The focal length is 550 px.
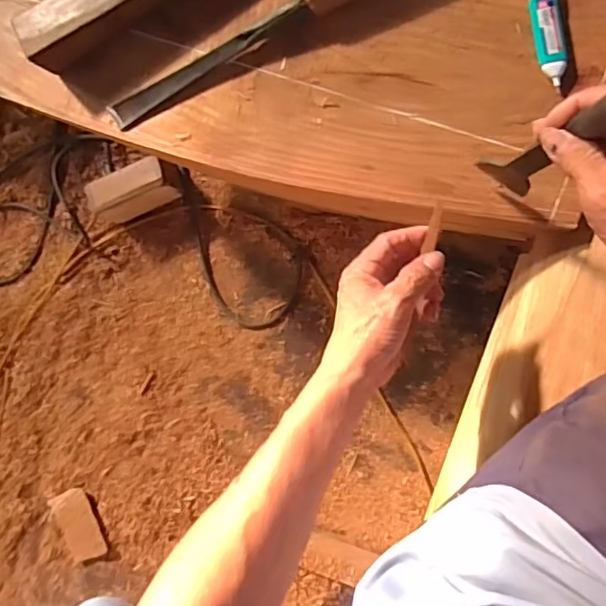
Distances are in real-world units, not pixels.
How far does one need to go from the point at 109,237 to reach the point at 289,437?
0.675m

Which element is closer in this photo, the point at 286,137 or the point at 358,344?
the point at 358,344

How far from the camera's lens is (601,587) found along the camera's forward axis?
1.056 feet

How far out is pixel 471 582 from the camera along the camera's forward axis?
13.44 inches

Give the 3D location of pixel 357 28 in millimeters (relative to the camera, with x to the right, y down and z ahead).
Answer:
(53, -266, 512)

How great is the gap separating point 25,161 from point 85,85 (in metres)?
0.463

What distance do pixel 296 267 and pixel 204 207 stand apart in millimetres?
182

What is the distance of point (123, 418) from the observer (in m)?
0.972

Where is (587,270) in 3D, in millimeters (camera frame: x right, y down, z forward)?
(265, -30, 486)

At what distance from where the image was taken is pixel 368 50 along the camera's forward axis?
0.512 metres

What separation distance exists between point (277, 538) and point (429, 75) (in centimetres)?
41.4

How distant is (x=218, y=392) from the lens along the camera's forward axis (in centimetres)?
94.4

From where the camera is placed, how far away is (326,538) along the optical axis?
907mm

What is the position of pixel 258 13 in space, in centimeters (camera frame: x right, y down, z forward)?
(-4.3, -28.7, 53.1)

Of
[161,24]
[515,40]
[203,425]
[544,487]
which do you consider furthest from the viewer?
[203,425]

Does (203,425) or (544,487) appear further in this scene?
(203,425)

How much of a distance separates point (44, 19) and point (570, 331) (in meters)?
0.583

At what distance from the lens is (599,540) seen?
1.095 feet

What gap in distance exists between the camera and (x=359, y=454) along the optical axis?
2.895 ft

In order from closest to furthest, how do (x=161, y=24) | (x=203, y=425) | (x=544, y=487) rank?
(x=544, y=487)
(x=161, y=24)
(x=203, y=425)

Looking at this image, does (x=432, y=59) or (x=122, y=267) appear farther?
(x=122, y=267)

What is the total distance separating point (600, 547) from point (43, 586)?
3.095ft

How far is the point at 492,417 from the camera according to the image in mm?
544
